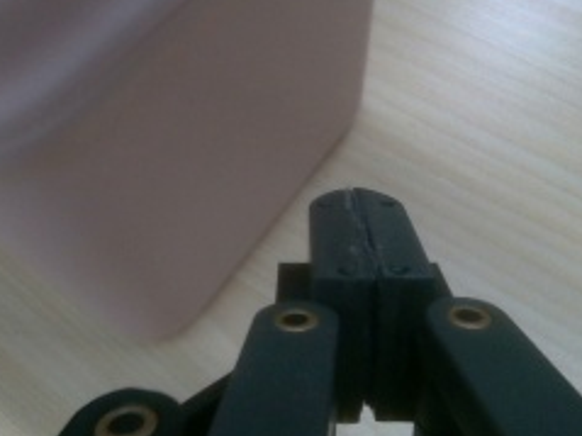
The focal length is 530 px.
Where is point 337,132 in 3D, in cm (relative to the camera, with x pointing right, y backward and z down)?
(2.0, -22.8, -3.7)

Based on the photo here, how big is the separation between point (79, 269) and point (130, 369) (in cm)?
6.2

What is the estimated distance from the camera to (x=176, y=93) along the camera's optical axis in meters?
0.128

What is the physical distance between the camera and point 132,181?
132mm

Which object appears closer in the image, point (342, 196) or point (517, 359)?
point (517, 359)

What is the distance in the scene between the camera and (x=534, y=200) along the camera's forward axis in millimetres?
220

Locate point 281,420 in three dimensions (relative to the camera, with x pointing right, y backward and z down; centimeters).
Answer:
(-0.1, -5.4, 2.0)

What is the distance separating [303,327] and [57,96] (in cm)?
6.6

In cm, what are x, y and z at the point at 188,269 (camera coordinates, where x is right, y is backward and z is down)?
(-3.4, -17.8, 1.7)

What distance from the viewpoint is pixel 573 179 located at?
225 mm

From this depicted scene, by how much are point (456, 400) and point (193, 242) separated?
123 mm

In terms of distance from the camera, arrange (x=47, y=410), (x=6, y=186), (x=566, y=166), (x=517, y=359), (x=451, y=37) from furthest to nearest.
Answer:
(x=451, y=37), (x=566, y=166), (x=47, y=410), (x=6, y=186), (x=517, y=359)

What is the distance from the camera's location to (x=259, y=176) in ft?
0.612

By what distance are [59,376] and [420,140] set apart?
17.6 cm

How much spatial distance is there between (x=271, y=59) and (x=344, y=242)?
0.266ft

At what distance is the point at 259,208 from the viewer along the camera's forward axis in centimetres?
20.0

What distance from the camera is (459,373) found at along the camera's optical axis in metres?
0.061

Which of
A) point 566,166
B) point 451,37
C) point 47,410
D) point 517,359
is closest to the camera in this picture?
point 517,359

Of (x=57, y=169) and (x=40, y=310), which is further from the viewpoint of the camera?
(x=40, y=310)

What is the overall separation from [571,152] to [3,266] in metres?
0.248

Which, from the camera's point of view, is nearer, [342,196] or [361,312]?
[361,312]

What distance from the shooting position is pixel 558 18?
270mm

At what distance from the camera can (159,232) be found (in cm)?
15.4
